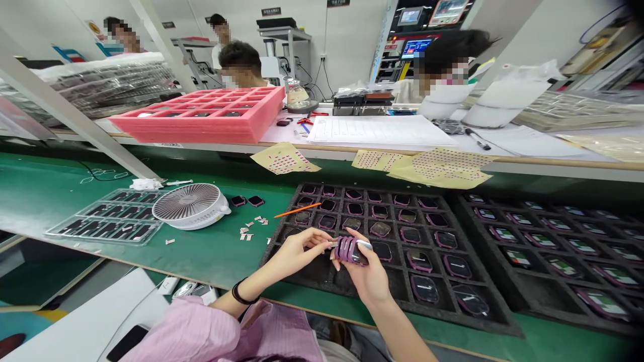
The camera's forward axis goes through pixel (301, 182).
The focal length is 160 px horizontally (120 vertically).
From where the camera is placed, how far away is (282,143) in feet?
1.217

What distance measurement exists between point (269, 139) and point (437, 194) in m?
0.540

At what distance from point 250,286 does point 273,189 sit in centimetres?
37.7

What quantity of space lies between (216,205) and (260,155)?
218 millimetres

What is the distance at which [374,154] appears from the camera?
34.4cm

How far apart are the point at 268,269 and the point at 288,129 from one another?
0.408m

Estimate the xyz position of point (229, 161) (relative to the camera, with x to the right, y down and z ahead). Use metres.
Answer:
(-0.380, -0.145, 0.843)

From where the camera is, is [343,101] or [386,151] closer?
[386,151]

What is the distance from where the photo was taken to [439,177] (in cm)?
36.1

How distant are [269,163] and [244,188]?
21.6 cm

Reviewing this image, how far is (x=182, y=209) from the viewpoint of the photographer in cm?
41.3

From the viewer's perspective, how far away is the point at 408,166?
13.85 inches

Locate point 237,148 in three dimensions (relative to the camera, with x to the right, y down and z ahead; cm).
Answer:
(-16.6, -11.4, 41.2)

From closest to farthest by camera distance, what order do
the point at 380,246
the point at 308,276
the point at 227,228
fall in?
the point at 308,276
the point at 380,246
the point at 227,228

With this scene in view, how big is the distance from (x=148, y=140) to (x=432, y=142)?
643 mm

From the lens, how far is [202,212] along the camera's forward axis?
412 millimetres

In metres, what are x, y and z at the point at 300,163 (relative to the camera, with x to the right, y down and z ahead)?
(-0.003, -0.064, 0.416)

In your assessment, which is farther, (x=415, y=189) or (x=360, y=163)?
(x=415, y=189)

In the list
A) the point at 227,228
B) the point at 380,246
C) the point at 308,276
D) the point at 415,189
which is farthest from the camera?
the point at 415,189

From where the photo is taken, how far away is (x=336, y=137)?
361 mm

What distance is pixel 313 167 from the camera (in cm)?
42.9

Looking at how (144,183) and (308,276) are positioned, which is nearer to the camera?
(308,276)

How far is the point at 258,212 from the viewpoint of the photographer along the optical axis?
493 mm
